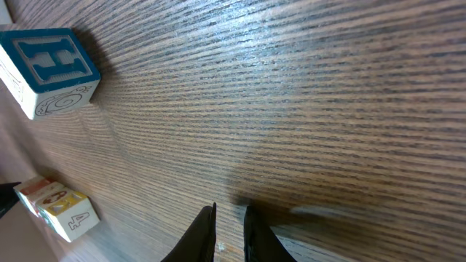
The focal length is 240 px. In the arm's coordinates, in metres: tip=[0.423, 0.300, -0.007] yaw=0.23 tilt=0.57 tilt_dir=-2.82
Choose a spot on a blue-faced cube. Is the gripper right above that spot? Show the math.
Blue-faced cube: pixel (49, 73)
Going straight down, the gripper lands at: (238, 207)
Gap right in the picture: about -0.086 m
Gap up in the picture: about 0.049 m
Picture right, in the arm's axes = (cos(yaw), sin(yaw)) = (cos(0.23), sin(0.23)) = (0.974, 0.228)
Picture up, in the arm's axes = (-sin(yaw), cos(yaw)) = (-0.228, 0.974)
Move = gap right * picture right + gap up * picture up = -0.086 * (0.974, 0.228) + 0.049 * (-0.228, 0.974) = (-0.095, 0.028) m
Goal = tip + move = (0.423, 0.300) + (-0.095, 0.028) = (0.328, 0.328) m
Distance to move = sqrt((-0.095)^2 + 0.028^2) = 0.099 m
Lined up (within 0.02 m)? 0.099 >= 0.02, so no
